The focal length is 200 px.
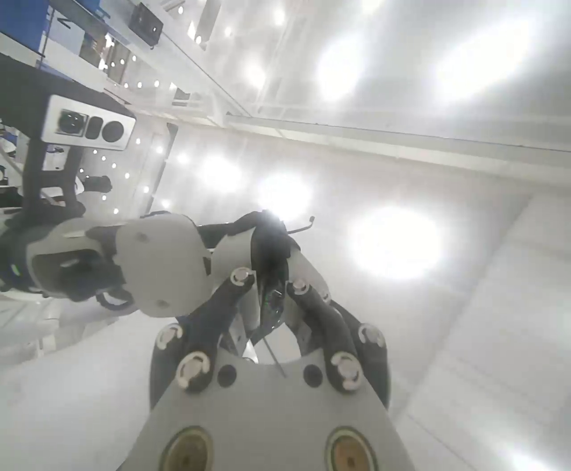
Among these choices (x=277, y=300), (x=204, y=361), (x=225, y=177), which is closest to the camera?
(x=204, y=361)

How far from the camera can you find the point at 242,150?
337.3cm

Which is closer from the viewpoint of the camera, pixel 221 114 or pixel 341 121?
pixel 341 121

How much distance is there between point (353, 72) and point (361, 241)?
2.020 m

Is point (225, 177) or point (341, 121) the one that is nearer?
point (341, 121)

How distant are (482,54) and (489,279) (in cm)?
180.2

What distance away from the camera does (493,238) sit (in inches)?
62.58

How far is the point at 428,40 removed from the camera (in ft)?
6.502

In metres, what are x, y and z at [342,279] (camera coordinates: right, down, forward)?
(0.742, 0.494, 2.163)

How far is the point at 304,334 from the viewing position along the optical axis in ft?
0.294

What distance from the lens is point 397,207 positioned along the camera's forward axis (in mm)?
1978

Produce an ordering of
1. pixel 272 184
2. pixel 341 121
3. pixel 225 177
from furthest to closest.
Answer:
1. pixel 225 177
2. pixel 272 184
3. pixel 341 121

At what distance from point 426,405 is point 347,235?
4.842 feet

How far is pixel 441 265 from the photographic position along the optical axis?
1.733 m

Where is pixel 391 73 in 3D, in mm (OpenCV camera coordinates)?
(1271, -1742, 2168)

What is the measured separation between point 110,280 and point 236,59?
4.788 metres

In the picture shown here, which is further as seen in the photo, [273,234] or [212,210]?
[212,210]

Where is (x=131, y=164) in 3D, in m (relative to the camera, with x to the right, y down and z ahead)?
(-3.810, -1.858, 5.319)

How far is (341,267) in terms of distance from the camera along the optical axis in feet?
7.182

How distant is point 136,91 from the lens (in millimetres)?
5086

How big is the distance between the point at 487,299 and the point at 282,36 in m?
4.213

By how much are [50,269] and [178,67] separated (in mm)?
3769

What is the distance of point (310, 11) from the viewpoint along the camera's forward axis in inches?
115.74
